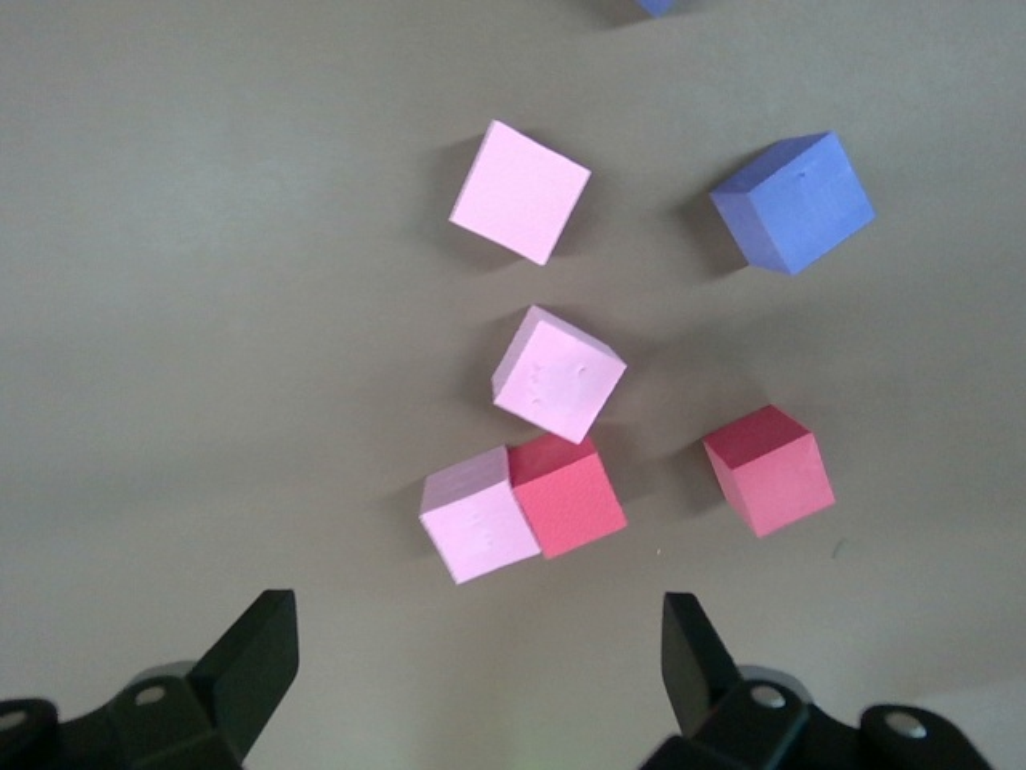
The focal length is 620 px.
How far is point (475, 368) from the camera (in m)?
0.447
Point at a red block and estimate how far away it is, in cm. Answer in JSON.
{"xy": [565, 493], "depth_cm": 41.3}
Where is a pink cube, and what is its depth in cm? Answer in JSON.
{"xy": [557, 376], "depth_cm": 38.9}
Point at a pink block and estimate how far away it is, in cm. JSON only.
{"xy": [521, 188], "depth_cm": 35.1}
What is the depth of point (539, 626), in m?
0.517
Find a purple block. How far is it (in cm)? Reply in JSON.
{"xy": [795, 201], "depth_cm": 36.4}
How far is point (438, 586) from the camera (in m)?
0.499
